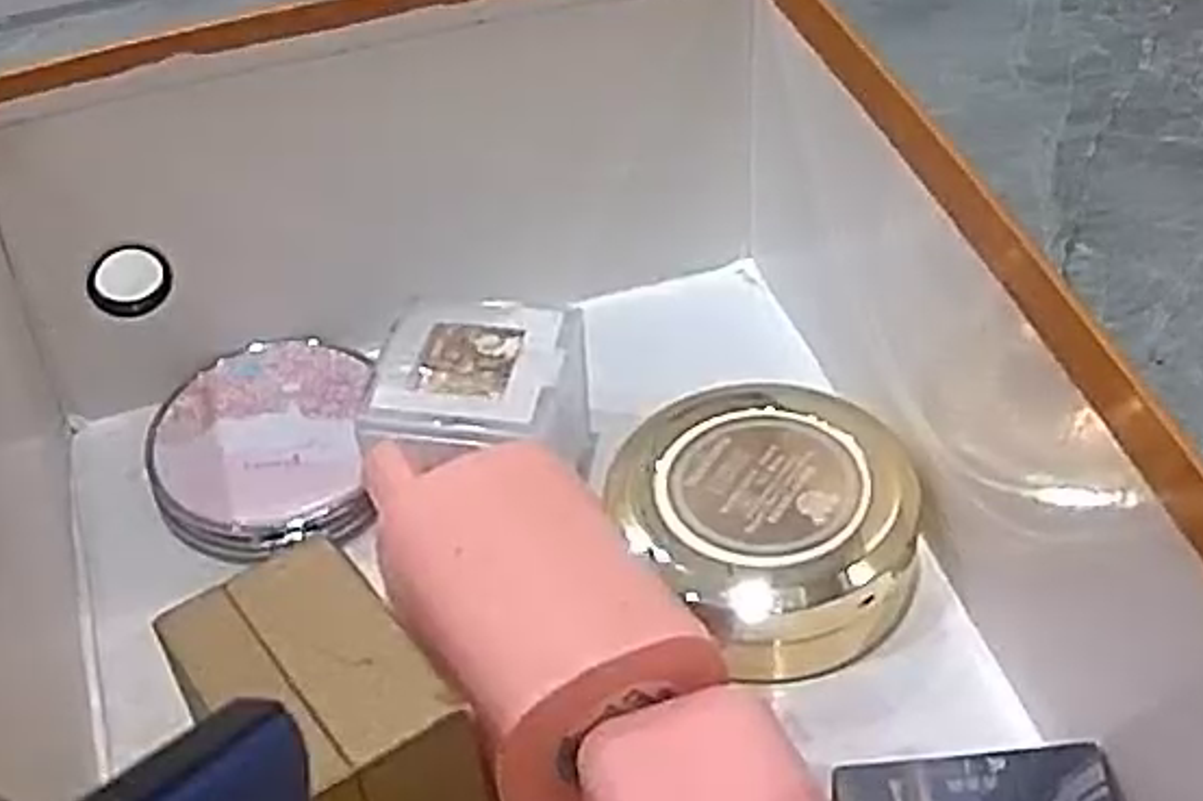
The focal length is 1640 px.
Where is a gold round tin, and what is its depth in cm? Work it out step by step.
Location: (776, 506)
Opposite edges: (696, 395), (882, 643)
Span in pixels = √((882 - 696)² + (643 - 395)²) = 310 px
Actual span ≈ 7.7 cm
Depth = focal length × actual span / span in pixels = 1640 × 7.7 / 310 = 40.7 cm
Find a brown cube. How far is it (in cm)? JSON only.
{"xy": [333, 691], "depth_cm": 30.0}
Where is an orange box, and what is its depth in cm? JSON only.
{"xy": [1058, 322], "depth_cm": 31.4}
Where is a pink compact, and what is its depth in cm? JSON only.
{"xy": [250, 443], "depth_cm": 41.0}
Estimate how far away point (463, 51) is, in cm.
40.4
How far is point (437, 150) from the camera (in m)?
0.421
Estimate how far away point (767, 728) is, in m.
0.320
